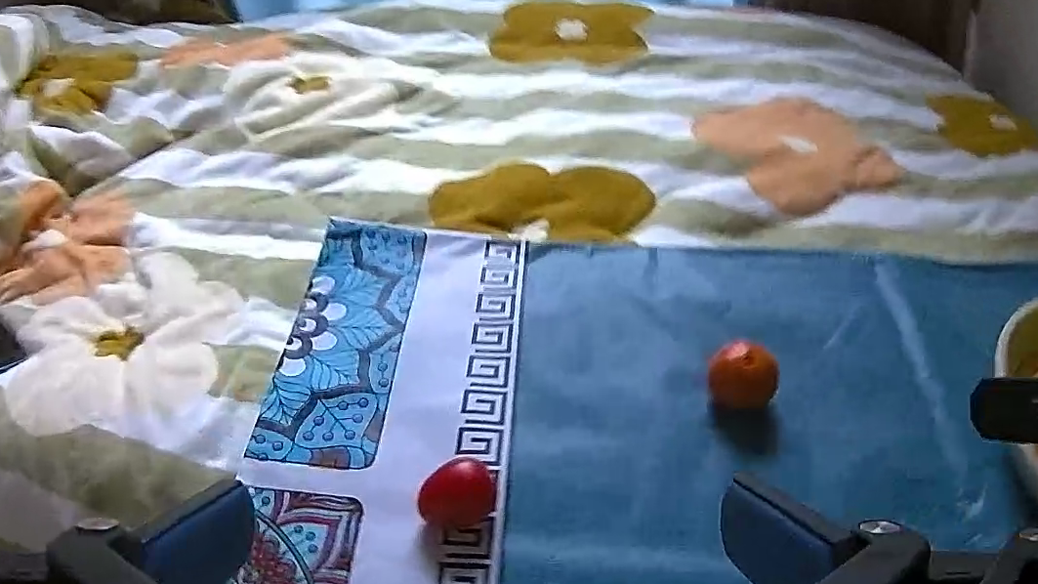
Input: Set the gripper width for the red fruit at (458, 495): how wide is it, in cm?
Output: Around 3.3 cm across.
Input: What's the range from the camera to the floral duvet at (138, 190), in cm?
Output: 89.5 cm.
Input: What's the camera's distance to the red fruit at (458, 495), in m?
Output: 0.302 m.
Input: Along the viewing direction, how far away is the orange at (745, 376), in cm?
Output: 33.9 cm.
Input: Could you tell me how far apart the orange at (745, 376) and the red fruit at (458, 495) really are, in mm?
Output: Just about 150 mm.
